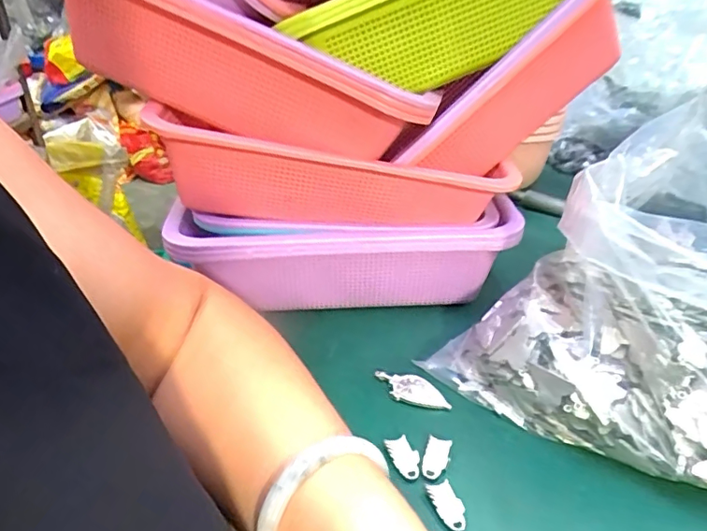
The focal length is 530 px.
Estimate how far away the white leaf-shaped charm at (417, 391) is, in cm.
39.1
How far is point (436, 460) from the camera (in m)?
0.334
